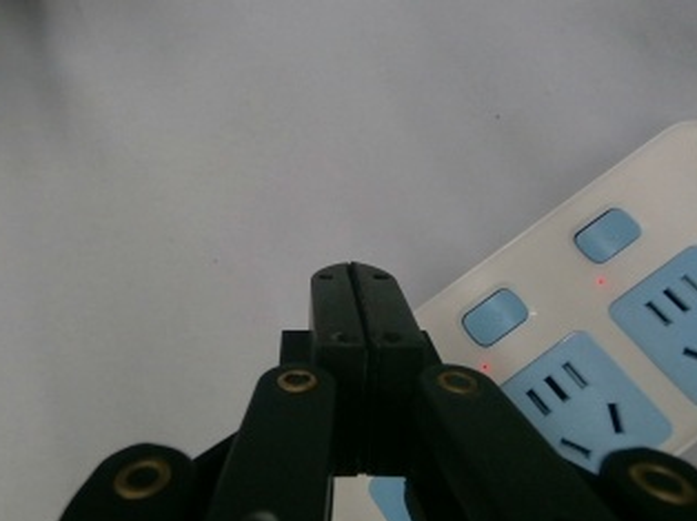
Tell me how wide the blue switch at <611, 231> is. I need it in cm. Just the number. -> 1.1
Sanity check: how long is the blue switch at <611, 231> really (cm)? Just the number. -> 1.8
Depth estimate for the blue switch at <611, 231>, please. I need it in cm. Just the number. -> 14.3
